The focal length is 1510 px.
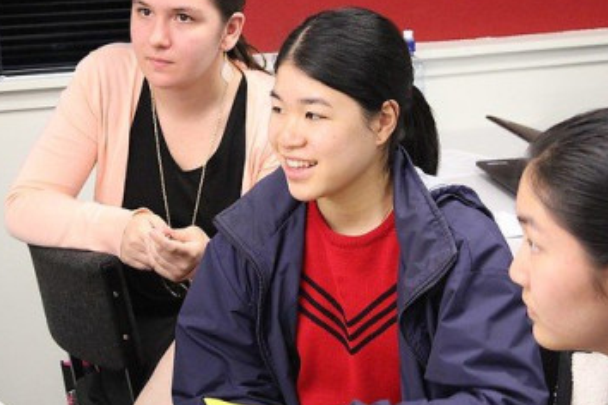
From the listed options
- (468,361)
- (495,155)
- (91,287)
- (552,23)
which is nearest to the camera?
(468,361)

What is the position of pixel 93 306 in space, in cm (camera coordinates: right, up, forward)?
(-39, -19, 277)

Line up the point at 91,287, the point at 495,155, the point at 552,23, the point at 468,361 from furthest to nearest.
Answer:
the point at 552,23, the point at 495,155, the point at 91,287, the point at 468,361

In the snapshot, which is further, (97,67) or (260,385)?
(97,67)

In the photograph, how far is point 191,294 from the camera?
2.48 metres

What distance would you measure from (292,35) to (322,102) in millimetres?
141

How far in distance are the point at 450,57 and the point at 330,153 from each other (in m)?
1.92

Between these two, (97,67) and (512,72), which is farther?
(512,72)

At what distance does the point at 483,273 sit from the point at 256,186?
1.42ft

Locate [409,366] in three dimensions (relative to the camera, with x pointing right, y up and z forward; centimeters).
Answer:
(16, -25, 231)

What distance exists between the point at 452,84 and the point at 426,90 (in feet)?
0.27

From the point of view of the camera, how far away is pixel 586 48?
14.5 ft

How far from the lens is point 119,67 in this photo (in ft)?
9.88

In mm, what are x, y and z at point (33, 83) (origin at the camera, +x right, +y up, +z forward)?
(-686, 303, 3824)

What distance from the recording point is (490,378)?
87.9 inches

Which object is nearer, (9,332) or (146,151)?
(146,151)

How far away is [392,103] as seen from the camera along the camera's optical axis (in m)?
2.43

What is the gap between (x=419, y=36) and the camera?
4.27 meters

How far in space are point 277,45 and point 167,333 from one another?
1.40 m

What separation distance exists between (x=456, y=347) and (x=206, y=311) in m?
0.43

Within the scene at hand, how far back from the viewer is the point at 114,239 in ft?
9.21

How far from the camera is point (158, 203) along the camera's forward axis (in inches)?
117

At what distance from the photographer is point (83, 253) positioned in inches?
110
